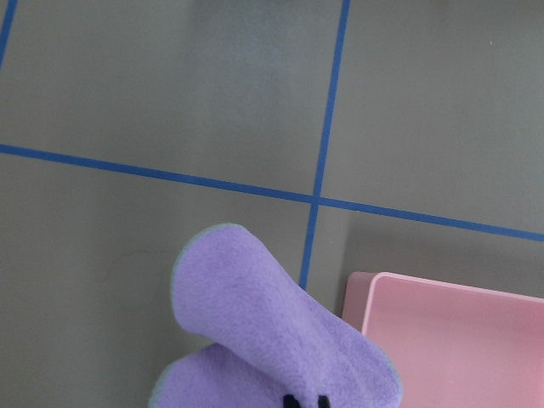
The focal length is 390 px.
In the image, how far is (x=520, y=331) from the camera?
0.51 meters

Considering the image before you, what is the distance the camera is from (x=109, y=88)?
47.4 centimetres

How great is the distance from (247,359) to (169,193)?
0.32 m

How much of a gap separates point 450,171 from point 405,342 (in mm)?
229

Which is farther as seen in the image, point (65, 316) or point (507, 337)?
point (507, 337)

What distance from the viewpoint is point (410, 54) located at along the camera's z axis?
0.52 m

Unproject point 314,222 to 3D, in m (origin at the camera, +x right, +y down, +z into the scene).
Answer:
(0.052, 0.024, 0.492)

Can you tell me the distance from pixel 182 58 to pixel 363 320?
14.63 inches

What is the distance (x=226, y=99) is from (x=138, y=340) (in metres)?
0.31

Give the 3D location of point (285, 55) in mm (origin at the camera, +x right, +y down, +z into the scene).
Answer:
(16, -188, 503)

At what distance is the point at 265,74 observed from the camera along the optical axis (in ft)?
1.64

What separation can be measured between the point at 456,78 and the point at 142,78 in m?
0.41

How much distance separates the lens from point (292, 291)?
218mm

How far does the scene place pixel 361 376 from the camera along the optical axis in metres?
0.20

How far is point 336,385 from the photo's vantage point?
0.18m

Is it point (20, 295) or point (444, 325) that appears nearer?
point (20, 295)

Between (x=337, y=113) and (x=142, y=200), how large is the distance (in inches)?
10.46

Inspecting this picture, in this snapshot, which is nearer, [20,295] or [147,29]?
[20,295]

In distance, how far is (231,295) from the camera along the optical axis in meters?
0.21

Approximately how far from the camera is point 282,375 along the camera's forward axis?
0.591 ft

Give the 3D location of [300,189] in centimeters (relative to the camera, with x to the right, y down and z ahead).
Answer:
(3.4, -1.6, 49.3)
